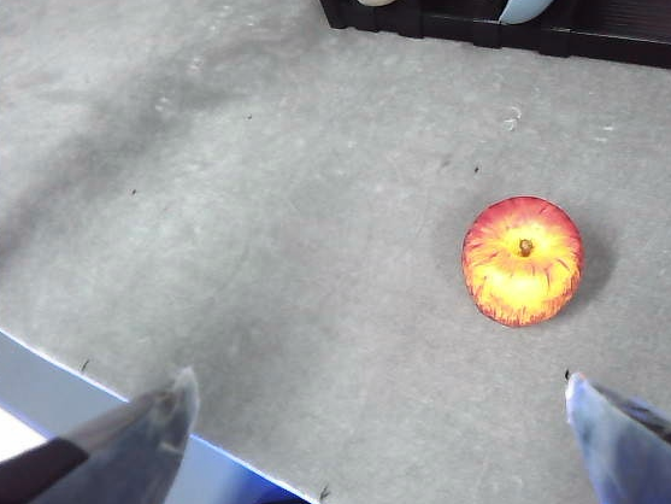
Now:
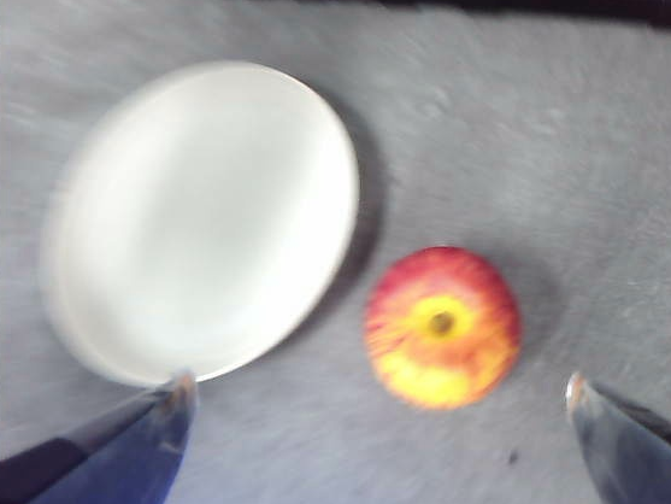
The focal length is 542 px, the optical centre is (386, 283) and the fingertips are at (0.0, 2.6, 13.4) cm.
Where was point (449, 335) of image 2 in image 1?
[530, 255]
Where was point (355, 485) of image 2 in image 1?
[434, 390]
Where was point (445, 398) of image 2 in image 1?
[523, 302]
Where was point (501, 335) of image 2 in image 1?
[570, 258]
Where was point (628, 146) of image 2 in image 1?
[665, 154]
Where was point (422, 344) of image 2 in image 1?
[509, 259]
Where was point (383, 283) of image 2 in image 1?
[482, 217]
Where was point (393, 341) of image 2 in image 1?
[487, 256]
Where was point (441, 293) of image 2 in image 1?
[526, 225]
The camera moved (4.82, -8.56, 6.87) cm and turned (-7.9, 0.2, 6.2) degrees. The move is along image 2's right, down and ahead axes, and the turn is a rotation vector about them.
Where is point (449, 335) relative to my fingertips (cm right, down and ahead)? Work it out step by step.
Same point in image 1: (530, 255)
Lens distortion: small
Corrected for the turn = (530, 255) rotated by (7.9, -0.2, -6.2) degrees = (523, 164)
Disparity in y = 164 − 335 = -171 px
Pixels from centre = 164 − 283 = -119 px
Depth = (focal length × move down − pixels from centre × move ahead) / disparity = (542 × (-8.56) − (-119) × 6.87) / (-171) = (-4639.52 − (-817.53)) / (-171) = -3821.99 / (-171) = 22.4 cm
Right of the camera = (x − centre x) × depth / focal length = (449 − 386) × 22.4 / 542 = 2.6 cm
Down from the camera = (y − centre y) × depth / focal length = (335 − 283) × 22.4 / 542 = 2.1 cm
From the fingertips = (right, down, depth) − fingertips = (2.6, 2.1, 22.4) − (0.0, 2.6, 13.4) = (2.6, -0.5, 9.0) cm
Is that point where the fingertips would close? no
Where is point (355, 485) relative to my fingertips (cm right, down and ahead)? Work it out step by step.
Same point in image 1: (434, 390)
Lens distortion: small
Corrected for the turn = (434, 390) rotated by (7.9, -0.2, -6.2) degrees = (438, 308)
Disparity in y = 308 − 485 = -177 px
Pixels from centre = 308 − 283 = 25 px
Depth = (focal length × move down − pixels from centre × move ahead) / disparity = (542 × (-8.56) − 25 × 6.87) / (-177) = (-4639.52 − 171.75) / (-177) = -4811.27 / (-177) = 27.2 cm
Right of the camera = (x − centre x) × depth / focal length = (355 − 386) × 27.2 / 542 = -1.6 cm
Down from the camera = (y − centre y) × depth / focal length = (485 − 283) × 27.2 / 542 = 10.1 cm
From the fingertips = (right, down, depth) − fingertips = (-1.6, 10.1, 27.2) − (0.0, 2.6, 13.4) = (-1.6, 7.5, 13.8) cm
Is that point where the fingertips would close? no
